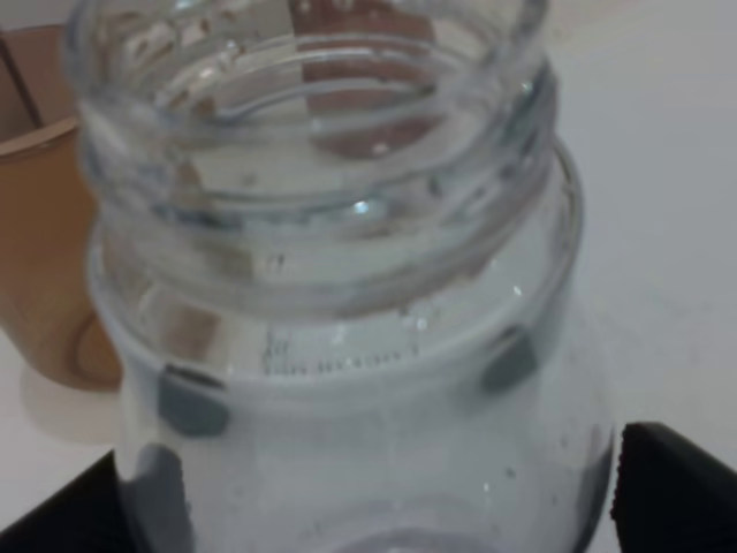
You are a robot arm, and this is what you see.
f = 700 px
distance between pixel x=51, y=441 and pixel x=584, y=298 (mm) = 179
pixel x=83, y=377 depth estimate (mm) = 229
pixel x=584, y=298 distance from viewpoint (mm) = 245
pixel x=578, y=271 z-depth (mm) = 256
d(pixel x=562, y=110, pixel x=592, y=304) (mm) = 134
depth of pixel x=51, y=441 (mm) = 213
